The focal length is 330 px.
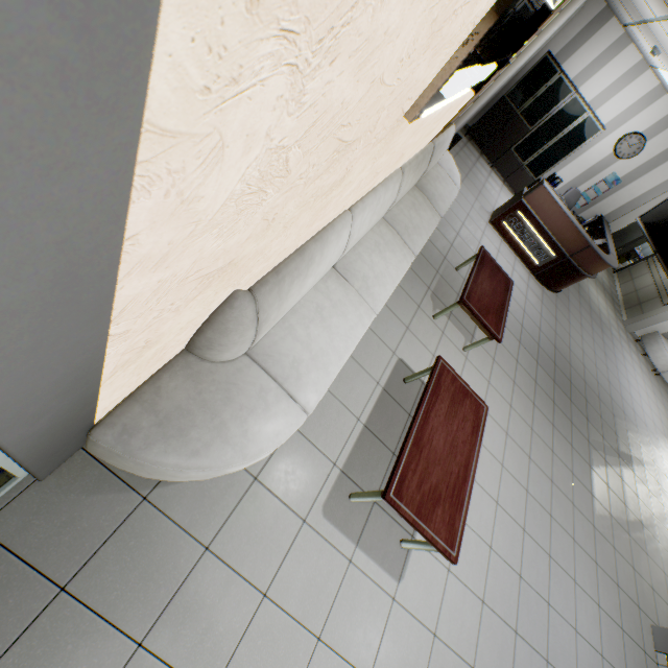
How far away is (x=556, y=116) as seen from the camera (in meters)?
7.89

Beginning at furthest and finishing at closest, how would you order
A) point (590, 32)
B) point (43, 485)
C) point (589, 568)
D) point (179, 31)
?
point (590, 32) > point (589, 568) > point (43, 485) > point (179, 31)

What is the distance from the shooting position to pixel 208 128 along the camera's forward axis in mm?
550

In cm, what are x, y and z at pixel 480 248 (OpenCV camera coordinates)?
(225, -130, 512)

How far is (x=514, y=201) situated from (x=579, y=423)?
4484mm

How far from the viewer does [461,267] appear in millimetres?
5461

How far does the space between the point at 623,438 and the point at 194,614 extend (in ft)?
26.8

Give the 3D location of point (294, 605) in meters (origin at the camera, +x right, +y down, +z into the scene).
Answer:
(-0.26, 1.83, 2.25)

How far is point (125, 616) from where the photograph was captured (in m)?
1.78

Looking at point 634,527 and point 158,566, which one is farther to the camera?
point 634,527

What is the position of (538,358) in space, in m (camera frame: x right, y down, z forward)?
(3.64, 0.44, 5.96)

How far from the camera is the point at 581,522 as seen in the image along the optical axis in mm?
4629

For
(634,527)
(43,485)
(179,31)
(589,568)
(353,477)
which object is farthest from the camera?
(634,527)

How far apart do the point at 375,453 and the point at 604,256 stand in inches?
276

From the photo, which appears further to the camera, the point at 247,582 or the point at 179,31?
the point at 247,582

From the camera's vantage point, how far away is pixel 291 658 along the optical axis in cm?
212

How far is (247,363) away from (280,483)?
105 centimetres

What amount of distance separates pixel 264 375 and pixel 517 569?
11.8ft

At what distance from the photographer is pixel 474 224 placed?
6.81 m

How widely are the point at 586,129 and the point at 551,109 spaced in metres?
0.93

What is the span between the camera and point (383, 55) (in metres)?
0.90

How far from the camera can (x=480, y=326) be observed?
14.2 feet

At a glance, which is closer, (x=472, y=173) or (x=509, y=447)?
(x=509, y=447)
